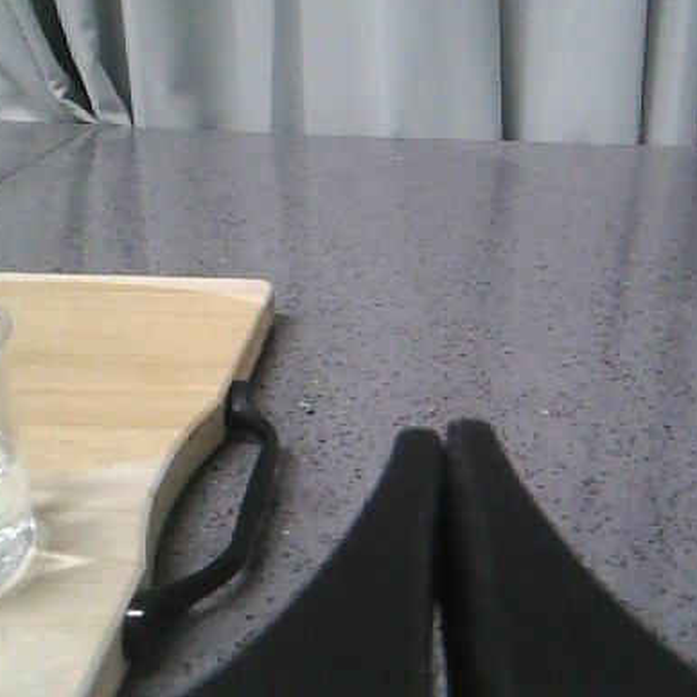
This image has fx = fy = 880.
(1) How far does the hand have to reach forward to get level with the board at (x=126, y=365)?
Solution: 6.9 inches.
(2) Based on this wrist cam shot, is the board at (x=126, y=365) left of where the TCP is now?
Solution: Yes.
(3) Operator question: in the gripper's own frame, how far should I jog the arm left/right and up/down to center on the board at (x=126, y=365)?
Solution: 4.4 inches to the left, 2.9 inches down.
